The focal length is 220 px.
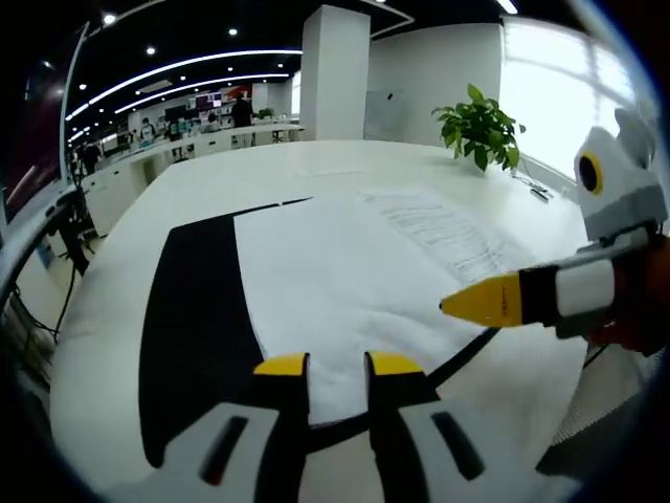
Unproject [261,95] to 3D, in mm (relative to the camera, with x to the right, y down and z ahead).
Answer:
(-2254, -4604, 5058)

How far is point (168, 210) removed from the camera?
0.33 m

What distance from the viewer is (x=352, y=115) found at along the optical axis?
8.393 ft

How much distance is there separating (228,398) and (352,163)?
59.8 centimetres

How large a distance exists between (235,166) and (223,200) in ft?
0.95

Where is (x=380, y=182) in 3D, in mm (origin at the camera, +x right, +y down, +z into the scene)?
(92, -147, 451)

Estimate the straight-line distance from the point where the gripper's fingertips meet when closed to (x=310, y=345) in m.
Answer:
0.04

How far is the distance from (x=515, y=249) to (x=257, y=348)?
1.106 feet

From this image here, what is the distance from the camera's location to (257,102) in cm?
509.7

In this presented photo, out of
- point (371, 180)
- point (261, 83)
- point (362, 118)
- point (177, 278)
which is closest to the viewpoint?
point (177, 278)

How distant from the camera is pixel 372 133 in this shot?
3287mm

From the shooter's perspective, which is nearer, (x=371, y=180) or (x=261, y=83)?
(x=371, y=180)

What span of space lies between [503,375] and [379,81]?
3930mm

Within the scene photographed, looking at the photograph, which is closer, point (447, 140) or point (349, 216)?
point (349, 216)

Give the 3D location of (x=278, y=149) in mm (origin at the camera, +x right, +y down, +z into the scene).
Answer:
(-230, -402, 782)

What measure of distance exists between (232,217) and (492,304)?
1.060 feet

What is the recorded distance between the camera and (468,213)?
337 mm

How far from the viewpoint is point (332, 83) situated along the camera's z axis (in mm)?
2156

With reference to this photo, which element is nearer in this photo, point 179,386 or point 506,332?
point 179,386

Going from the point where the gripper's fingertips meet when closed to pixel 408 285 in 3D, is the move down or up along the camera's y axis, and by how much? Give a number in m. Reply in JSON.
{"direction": "up", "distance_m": 0.028}

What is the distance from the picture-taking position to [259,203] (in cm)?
34.1

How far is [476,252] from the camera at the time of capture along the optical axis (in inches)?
9.19

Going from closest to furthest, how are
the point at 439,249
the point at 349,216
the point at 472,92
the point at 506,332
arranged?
the point at 506,332 → the point at 439,249 → the point at 349,216 → the point at 472,92

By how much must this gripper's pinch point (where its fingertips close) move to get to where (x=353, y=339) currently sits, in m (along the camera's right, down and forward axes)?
(0.008, 0.003, 0.032)

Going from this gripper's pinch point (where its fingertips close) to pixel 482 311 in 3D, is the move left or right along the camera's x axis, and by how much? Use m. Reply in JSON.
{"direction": "right", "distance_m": 0.068}

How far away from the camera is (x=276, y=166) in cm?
55.0

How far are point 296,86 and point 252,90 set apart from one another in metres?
1.31
